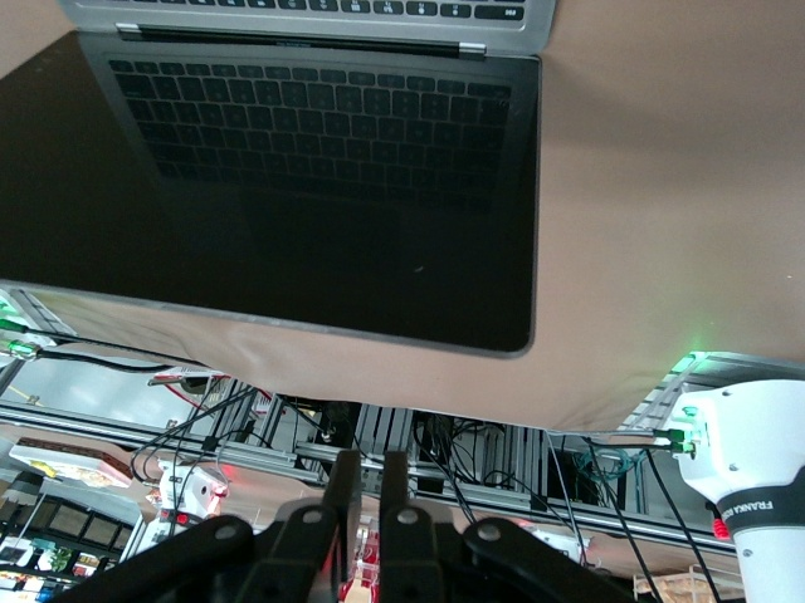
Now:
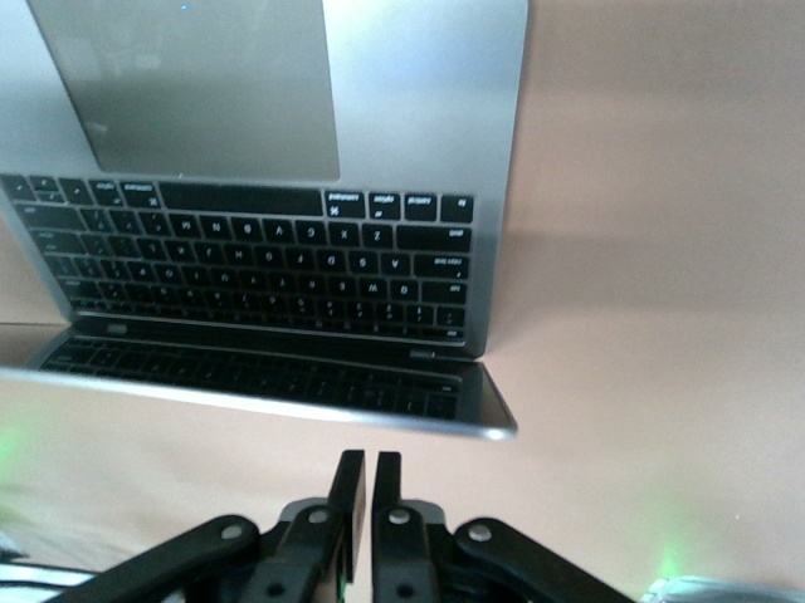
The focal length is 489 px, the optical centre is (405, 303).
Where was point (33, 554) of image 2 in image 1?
[84, 335]
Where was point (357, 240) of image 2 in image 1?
out of view
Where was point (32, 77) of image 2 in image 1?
out of view
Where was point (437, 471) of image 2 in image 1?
hidden
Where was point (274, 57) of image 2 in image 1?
out of view
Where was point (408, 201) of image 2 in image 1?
out of view
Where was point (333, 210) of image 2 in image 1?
out of view
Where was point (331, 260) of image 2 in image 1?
out of view
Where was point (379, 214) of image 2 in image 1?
out of view
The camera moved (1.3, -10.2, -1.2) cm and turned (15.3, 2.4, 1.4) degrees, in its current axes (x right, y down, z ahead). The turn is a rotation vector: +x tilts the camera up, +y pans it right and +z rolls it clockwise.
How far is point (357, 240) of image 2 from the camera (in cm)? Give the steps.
Match in image 1: out of view, so can't triangulate
Depth by eye ≈ 27.1 cm
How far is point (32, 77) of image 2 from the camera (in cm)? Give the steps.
Match in image 1: out of view, so can't triangulate
Depth by eye ≈ 23.8 cm
